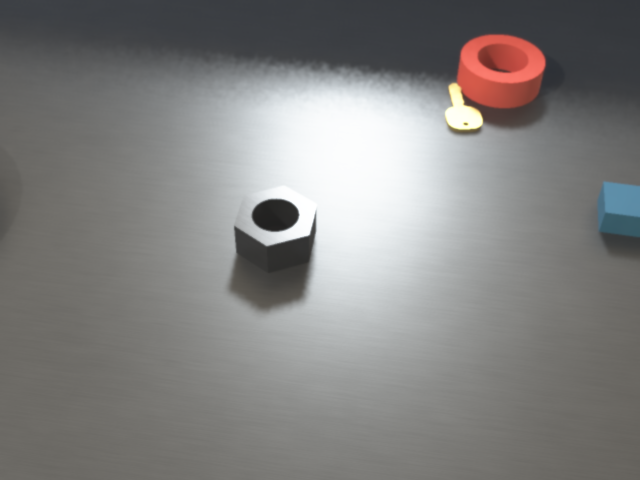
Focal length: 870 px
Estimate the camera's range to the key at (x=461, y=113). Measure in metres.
0.532

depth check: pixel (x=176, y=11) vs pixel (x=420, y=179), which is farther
pixel (x=176, y=11)

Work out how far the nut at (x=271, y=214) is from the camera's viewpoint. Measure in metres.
0.460

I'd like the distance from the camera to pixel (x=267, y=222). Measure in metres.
0.464

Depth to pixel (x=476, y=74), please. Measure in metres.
0.533

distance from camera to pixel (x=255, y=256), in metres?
0.442

